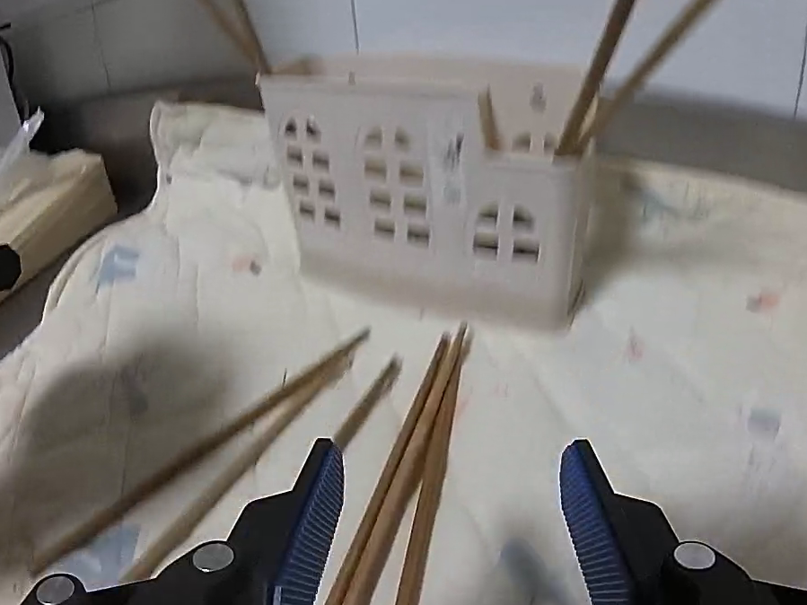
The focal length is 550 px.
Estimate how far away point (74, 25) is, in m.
0.462
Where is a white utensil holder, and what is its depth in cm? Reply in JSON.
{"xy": [401, 199], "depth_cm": 29.8}
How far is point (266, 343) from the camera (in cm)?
32.8
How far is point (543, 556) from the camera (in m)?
0.211
